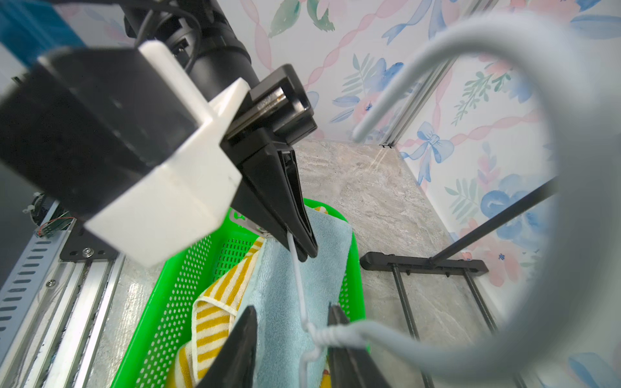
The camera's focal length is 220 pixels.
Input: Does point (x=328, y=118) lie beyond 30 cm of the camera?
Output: Yes.
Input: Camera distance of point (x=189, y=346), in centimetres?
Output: Depth: 26.7 cm.
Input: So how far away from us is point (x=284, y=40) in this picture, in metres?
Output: About 0.517 m from the camera.
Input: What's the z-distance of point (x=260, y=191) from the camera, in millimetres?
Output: The camera is 128 mm from point (x=260, y=191).
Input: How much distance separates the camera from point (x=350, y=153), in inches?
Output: The camera is 26.6 in from point (x=350, y=153).
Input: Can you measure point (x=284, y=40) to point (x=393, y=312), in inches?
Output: approx 23.5 in
